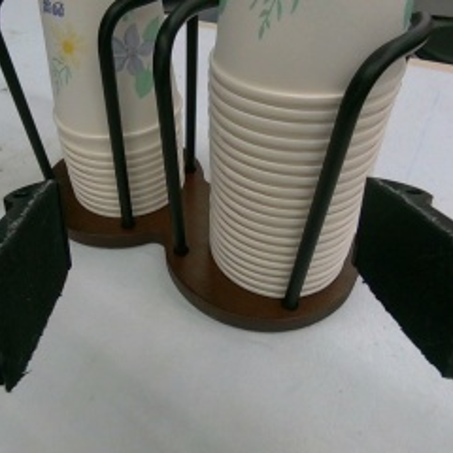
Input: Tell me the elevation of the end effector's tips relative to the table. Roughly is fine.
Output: Roughly 9 cm
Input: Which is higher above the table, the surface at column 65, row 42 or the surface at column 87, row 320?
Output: The surface at column 65, row 42
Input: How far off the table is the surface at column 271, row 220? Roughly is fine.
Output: Roughly 6 cm
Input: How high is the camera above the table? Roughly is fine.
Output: Roughly 18 cm
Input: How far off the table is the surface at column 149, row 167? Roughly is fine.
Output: Roughly 4 cm
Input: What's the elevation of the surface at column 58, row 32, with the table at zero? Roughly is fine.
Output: Roughly 11 cm
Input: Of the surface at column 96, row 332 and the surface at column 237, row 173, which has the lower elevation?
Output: The surface at column 96, row 332
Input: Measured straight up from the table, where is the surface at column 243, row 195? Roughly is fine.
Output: Roughly 7 cm
